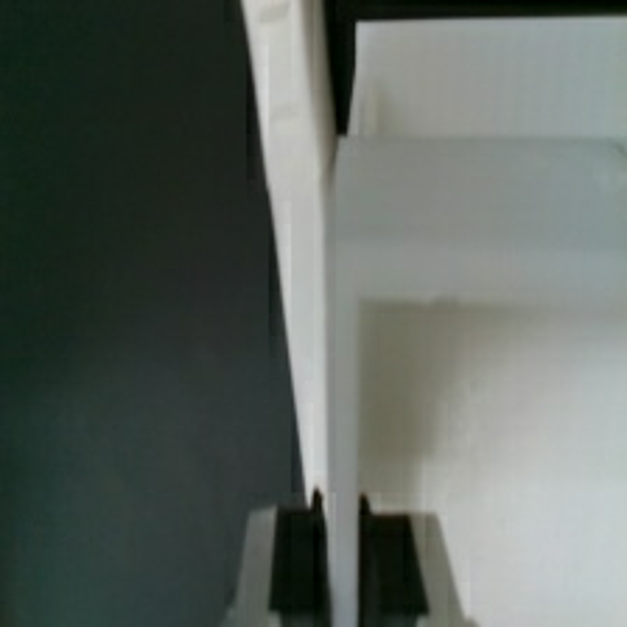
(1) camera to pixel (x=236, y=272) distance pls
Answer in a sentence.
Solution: Along the camera's viewing axis, pixel (x=236, y=272) is 8.7 inches out.
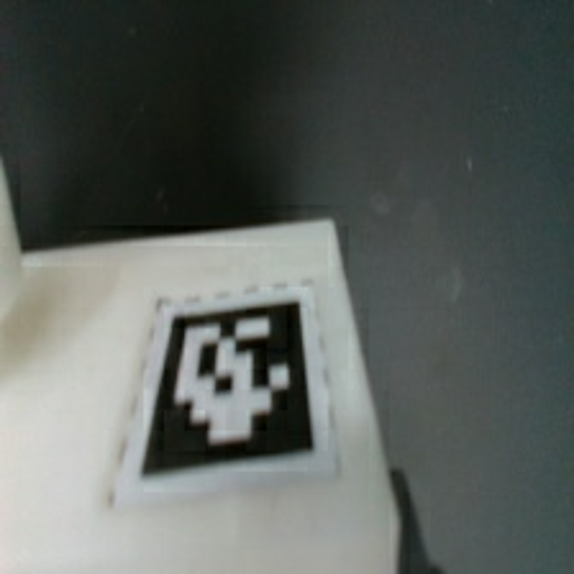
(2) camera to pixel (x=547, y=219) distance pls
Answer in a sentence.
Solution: Along the camera's viewing axis, pixel (x=547, y=219) is 5.4 inches out.
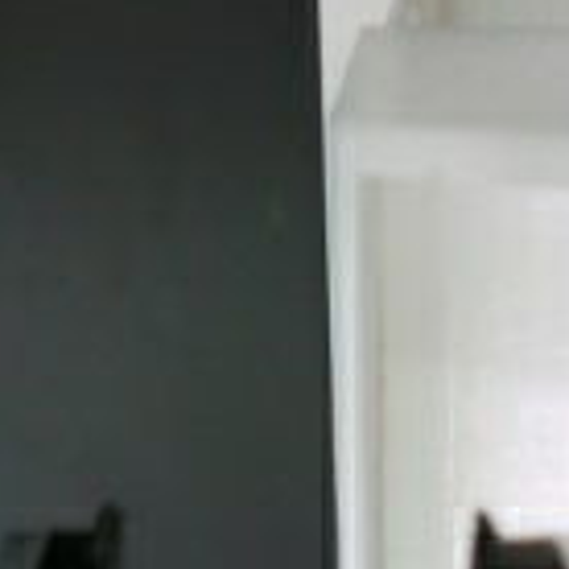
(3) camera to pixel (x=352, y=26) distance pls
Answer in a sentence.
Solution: Along the camera's viewing axis, pixel (x=352, y=26) is 7.0 inches out.
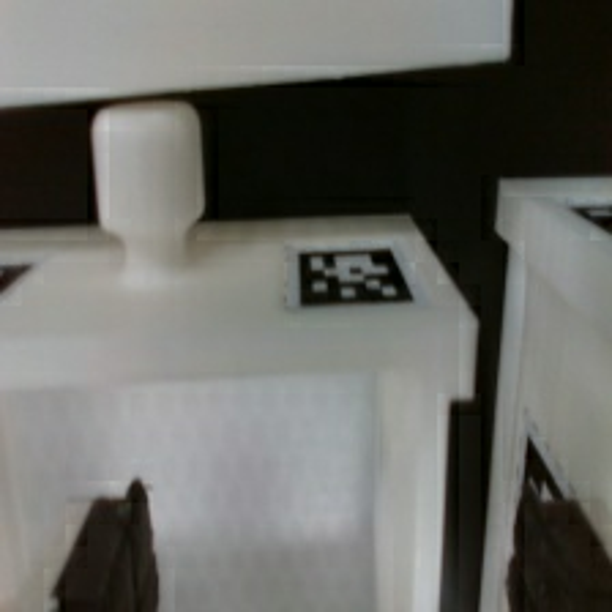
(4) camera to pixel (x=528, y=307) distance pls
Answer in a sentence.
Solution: Along the camera's viewing axis, pixel (x=528, y=307) is 4.0 inches out.
